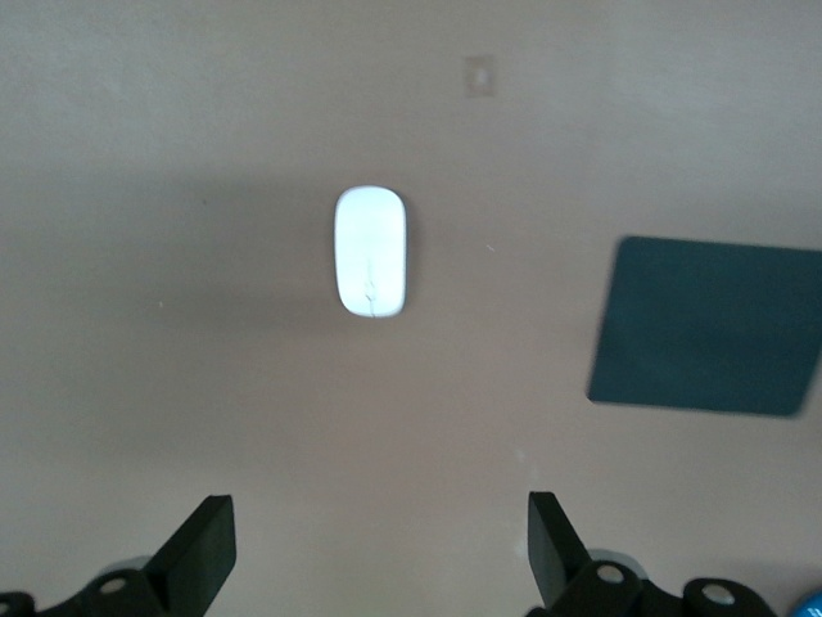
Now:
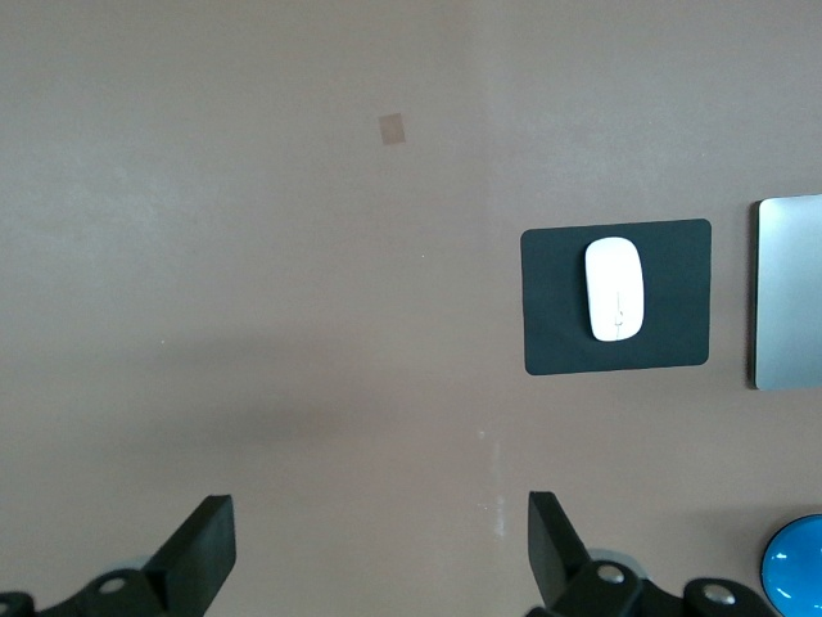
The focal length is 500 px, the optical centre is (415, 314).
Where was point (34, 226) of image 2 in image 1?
[1, 143]
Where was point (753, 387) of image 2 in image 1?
out of view
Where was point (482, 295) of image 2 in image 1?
[554, 305]
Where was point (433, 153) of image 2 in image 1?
[529, 121]
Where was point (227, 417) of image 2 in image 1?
[234, 398]
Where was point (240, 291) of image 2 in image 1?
[261, 260]
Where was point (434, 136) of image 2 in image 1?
[535, 98]
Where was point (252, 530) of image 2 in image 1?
[252, 514]
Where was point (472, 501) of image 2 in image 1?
[495, 518]
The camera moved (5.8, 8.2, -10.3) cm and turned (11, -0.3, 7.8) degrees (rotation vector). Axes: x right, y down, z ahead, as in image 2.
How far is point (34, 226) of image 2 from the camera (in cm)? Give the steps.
Same point in image 1: (1, 143)
Lens distortion: small
Without the rotation = (1, 143) rotated by (-11, 0.3, -7.8) degrees = (7, 299)
Shift in y = 299 - 226 = 73 px
Pixels from centre = 299 - 314 = -15 px
Depth = (focal length * move down - pixels from centre * move ahead) / shift = (500 * 8.2 - (-15) * (-10.3)) / 73 = (4100 - 154.5) / 73 = 3945.5 / 73 = 54.0 cm
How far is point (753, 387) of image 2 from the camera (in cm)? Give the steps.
Same point in image 1: out of view, so can't triangulate
Estimated depth: about 56.2 cm
